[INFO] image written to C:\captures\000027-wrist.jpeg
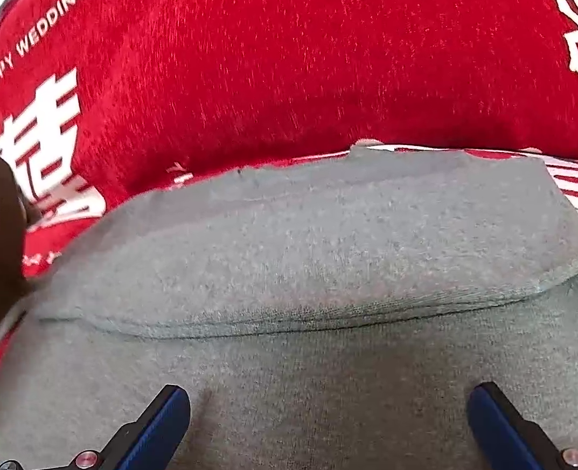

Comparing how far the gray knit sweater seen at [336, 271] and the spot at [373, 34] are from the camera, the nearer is the gray knit sweater seen at [336, 271].
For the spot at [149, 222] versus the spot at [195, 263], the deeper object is the spot at [149, 222].
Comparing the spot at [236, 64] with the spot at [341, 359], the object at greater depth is the spot at [236, 64].
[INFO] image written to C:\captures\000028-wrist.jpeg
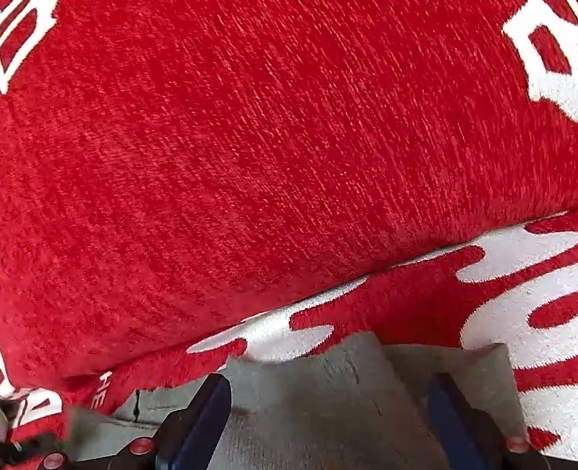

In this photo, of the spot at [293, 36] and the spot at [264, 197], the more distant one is the spot at [264, 197].
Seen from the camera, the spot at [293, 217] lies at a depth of 17.7cm.
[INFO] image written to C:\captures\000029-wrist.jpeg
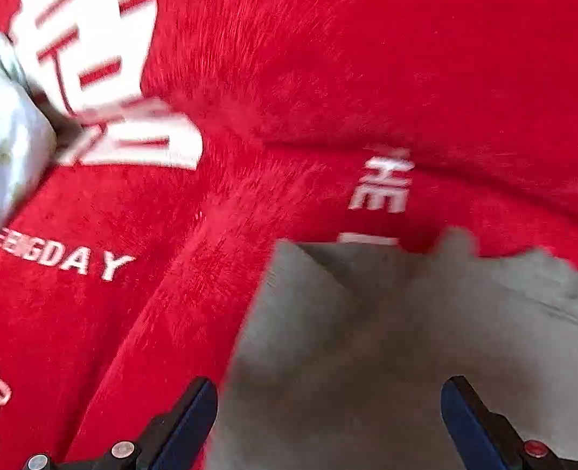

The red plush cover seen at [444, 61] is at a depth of 12.6cm.
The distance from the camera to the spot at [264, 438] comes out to 11.1cm.
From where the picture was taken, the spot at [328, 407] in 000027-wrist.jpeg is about 10.6cm away.
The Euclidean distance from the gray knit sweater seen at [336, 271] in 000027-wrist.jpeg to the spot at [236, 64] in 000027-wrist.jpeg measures 27.1cm.
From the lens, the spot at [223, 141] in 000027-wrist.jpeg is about 37.9cm away.
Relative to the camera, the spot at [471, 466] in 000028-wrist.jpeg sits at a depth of 5.9cm.
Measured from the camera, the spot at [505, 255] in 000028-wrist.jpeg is 19.5cm away.
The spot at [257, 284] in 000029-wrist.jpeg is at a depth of 19.2cm.
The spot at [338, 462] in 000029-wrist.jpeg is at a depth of 10.2cm.
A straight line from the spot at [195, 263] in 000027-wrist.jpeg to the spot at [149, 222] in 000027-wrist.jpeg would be 12.2cm long.
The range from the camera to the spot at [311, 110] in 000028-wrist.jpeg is 15.0cm.
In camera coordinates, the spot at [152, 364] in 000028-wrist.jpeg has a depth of 30.4cm.
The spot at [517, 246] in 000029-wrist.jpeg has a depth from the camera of 16.9cm.
